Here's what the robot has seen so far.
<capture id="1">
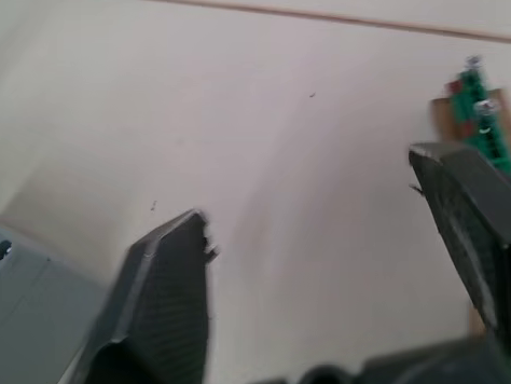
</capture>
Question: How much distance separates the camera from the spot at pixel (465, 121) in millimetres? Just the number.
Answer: 141

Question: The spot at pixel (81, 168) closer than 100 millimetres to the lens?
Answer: nope

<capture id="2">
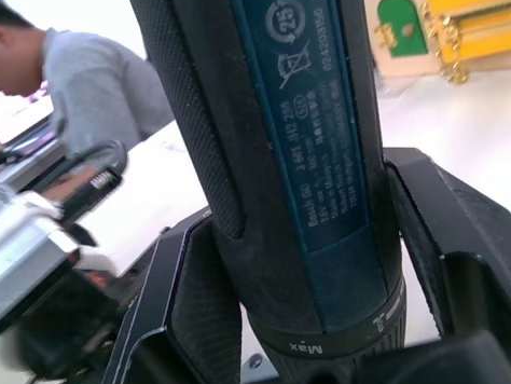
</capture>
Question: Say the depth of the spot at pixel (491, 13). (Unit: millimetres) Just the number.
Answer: 349

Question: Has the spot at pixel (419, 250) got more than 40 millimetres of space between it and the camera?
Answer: yep

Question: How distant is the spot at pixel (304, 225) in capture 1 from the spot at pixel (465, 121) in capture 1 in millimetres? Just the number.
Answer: 67

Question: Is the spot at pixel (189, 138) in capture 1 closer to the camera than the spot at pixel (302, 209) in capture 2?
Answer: nope

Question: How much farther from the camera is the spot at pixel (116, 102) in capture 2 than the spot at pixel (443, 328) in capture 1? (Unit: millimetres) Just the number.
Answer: 805

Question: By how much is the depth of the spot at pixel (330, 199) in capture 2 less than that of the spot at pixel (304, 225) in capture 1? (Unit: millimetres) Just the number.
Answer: 86

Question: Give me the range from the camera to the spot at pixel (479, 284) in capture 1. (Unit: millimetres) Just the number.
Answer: 70

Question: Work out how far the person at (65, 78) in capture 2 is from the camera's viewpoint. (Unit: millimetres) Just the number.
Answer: 910

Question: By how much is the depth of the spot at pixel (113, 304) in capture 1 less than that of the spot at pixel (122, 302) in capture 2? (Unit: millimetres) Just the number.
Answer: 106

